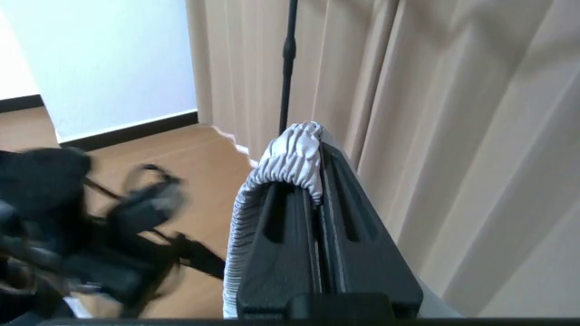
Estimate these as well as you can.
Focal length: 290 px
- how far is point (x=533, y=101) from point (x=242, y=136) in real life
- They're about 1161mm apart.
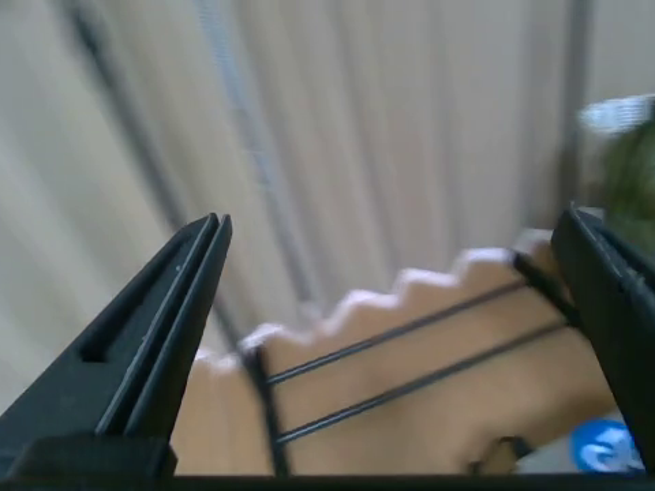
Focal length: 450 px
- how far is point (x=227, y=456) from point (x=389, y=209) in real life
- They're about 691mm apart.
